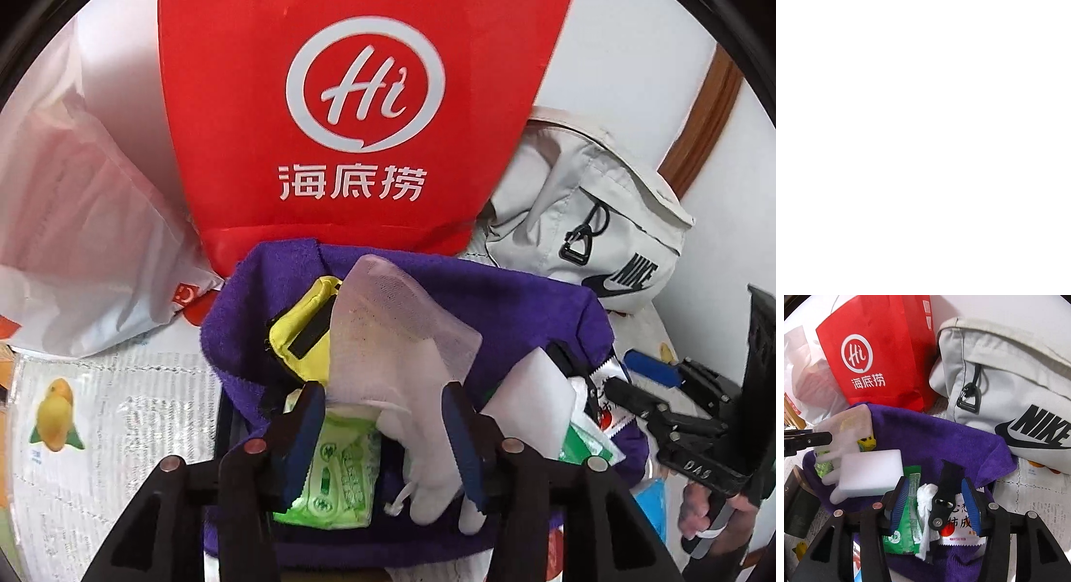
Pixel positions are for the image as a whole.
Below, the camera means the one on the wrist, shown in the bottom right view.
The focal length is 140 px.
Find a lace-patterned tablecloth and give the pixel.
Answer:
(1043,493)

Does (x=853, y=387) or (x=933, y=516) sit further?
(x=853, y=387)

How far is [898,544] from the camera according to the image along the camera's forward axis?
11.9cm

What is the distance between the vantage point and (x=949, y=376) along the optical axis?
0.603ft

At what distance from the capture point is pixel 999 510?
63 mm

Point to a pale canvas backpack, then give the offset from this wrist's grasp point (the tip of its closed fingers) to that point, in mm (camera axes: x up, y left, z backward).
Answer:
(1031, 394), offset (95, -108, 12)

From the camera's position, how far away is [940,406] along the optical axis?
290 mm

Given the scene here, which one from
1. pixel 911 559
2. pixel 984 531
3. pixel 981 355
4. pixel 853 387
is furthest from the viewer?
pixel 853 387

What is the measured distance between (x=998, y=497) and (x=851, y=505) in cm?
21.6

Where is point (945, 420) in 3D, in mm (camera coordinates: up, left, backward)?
(28, -28, -209)

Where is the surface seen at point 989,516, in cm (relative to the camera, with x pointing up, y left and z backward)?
(-4.5, -3.6, -6.4)

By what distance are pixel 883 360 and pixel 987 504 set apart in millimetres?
241

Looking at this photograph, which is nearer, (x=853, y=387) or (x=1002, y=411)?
(x=1002, y=411)

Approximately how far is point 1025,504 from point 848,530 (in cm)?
20.1

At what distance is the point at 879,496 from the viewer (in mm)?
171

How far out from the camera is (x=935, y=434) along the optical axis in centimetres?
22.3

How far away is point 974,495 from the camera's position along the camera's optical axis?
0.271 feet

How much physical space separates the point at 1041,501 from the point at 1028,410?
134 mm

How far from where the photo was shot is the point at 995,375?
5.18 inches
